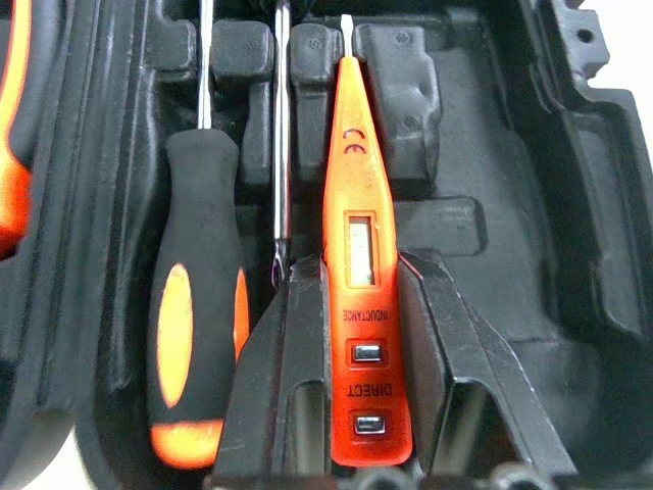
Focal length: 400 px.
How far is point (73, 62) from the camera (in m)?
0.097
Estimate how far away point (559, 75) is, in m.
0.112
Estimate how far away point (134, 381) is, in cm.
9.0
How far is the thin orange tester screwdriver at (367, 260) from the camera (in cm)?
8.6
